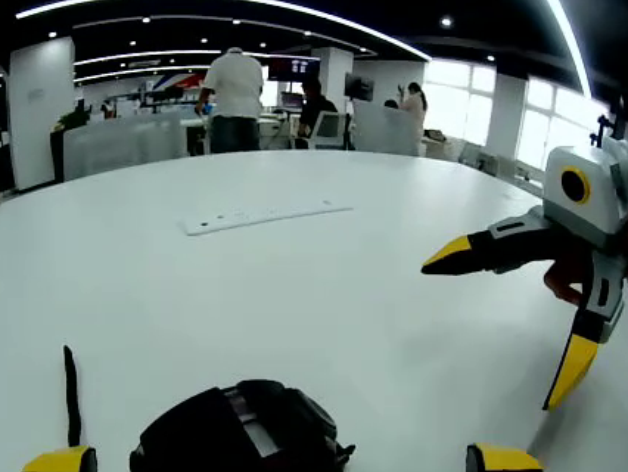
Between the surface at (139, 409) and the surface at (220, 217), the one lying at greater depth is the surface at (220, 217).
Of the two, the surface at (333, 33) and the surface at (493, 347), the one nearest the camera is the surface at (493, 347).
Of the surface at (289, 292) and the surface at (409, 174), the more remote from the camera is the surface at (409, 174).
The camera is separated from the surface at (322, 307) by 28.6 cm.
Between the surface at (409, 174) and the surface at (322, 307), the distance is 80.3 cm.
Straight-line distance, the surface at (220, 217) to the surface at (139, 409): 33.9 cm.
